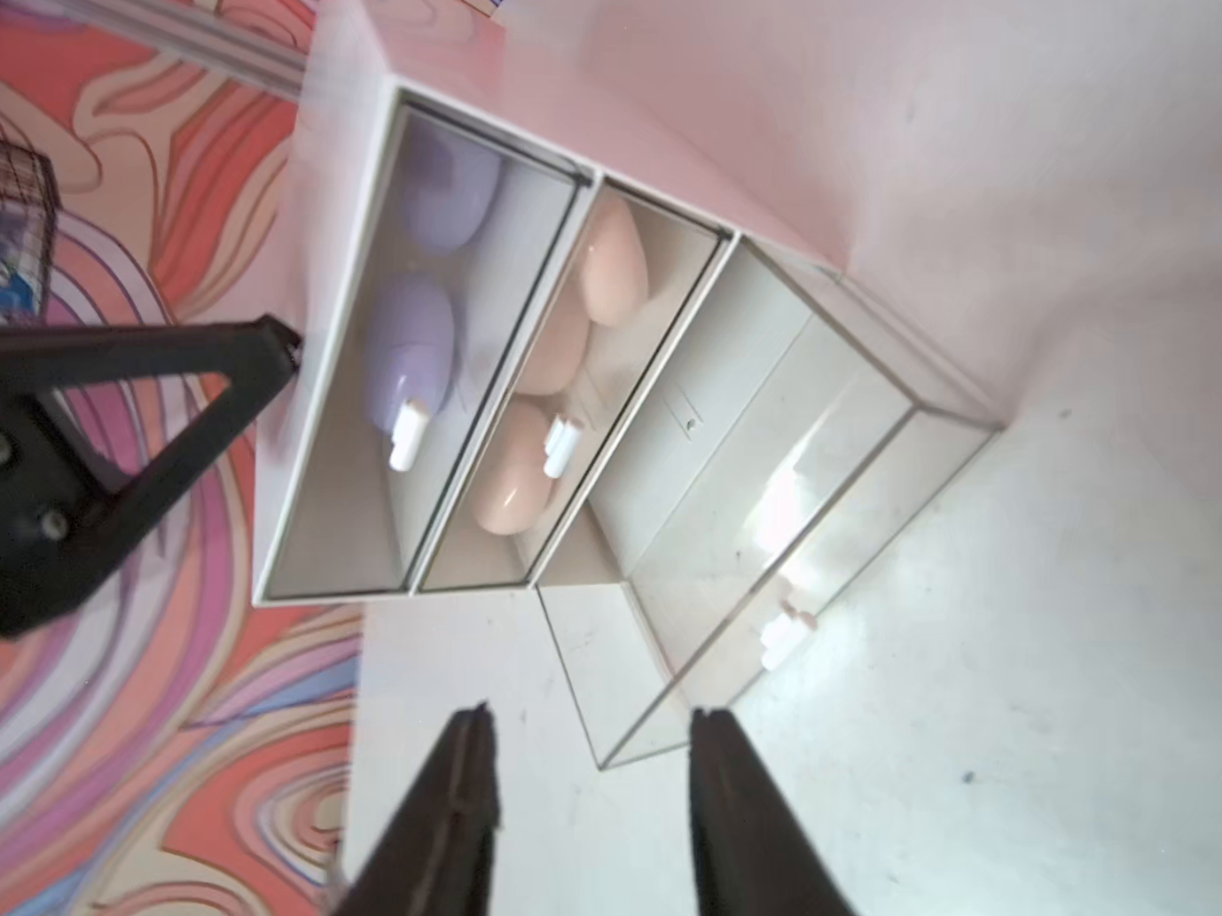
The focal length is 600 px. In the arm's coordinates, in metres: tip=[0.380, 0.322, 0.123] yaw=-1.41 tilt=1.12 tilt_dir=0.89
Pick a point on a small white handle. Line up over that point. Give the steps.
Small white handle: pixel (415, 416)
Going straight down, the gripper lands at: (941, 687)
Offset right in the image ≈ -0.064 m
Offset up in the image ≈ 0.061 m
Image right, in the arm's axes = (cos(yaw), sin(yaw)) = (cos(-1.41), sin(-1.41)) = (0.160, -0.987)
Image up, in the arm's axes = (-sin(yaw), cos(yaw)) = (0.987, 0.160)
Move = offset right × image right + offset up × image up = -0.064 × (0.160, -0.987) + 0.061 × (0.987, 0.160) = (0.050, 0.073) m
Goal = tip + move = (0.380, 0.322) + (0.050, 0.073) = (0.430, 0.395) m
Length of the move = √(0.050² + 0.073²) = 0.088 m
Lined up already (within 0.02 m)? 0.088 ≥ 0.02, so no
